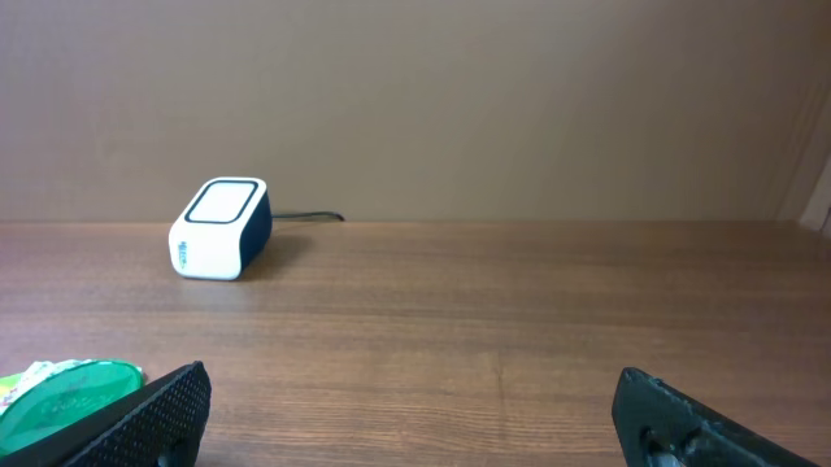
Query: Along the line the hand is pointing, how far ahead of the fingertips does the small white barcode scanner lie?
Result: Close to 36.2cm.
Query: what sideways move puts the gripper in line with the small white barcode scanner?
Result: 22.0cm to the left or so.
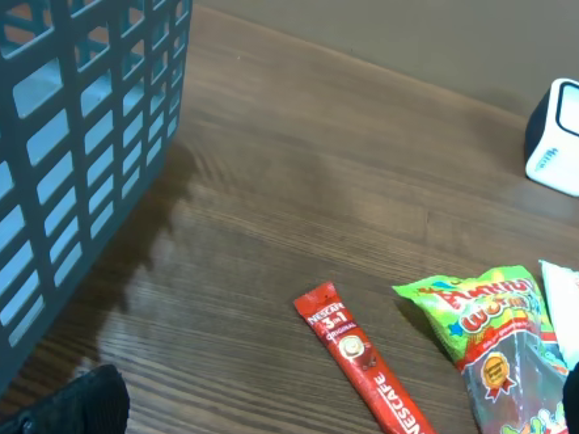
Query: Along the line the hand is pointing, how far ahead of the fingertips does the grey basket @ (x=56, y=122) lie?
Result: Close to 11.0cm.
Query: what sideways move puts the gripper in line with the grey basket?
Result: 12.2cm to the left or so.
